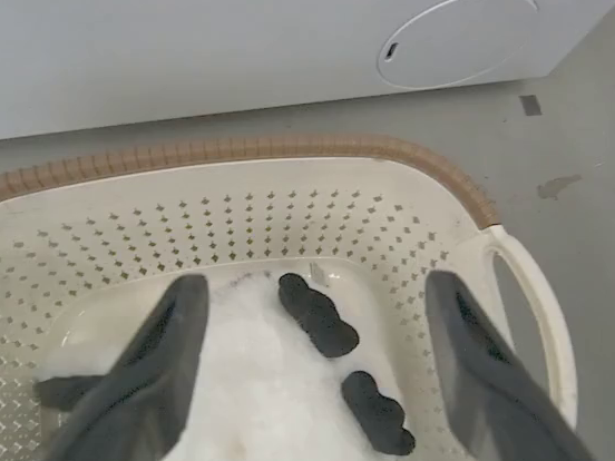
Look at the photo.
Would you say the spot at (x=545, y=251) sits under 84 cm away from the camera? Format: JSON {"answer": true}
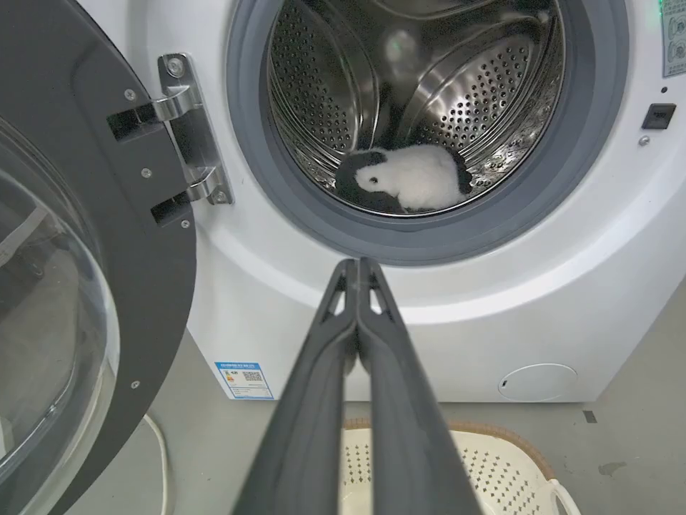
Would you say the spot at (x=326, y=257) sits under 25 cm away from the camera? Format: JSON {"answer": false}
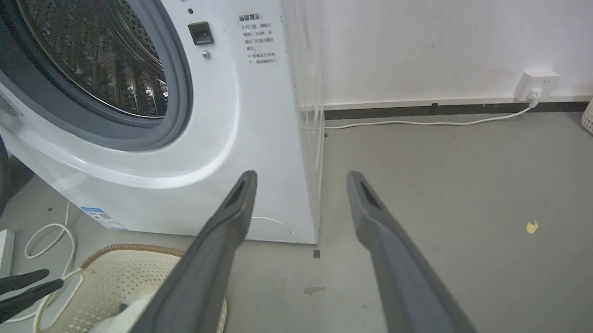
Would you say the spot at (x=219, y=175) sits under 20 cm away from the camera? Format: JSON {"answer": false}
